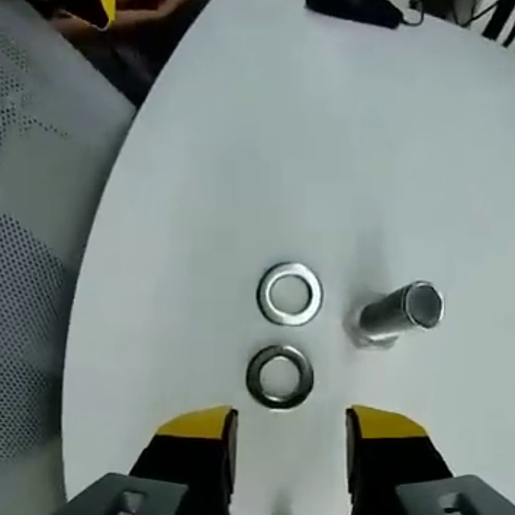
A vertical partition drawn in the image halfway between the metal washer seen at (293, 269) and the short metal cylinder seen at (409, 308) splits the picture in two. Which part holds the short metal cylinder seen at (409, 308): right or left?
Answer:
Right
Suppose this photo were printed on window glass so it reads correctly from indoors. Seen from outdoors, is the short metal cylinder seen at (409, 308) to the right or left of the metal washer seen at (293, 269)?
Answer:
Left
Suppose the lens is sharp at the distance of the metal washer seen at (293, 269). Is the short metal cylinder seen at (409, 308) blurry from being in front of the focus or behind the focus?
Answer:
In front of the focus
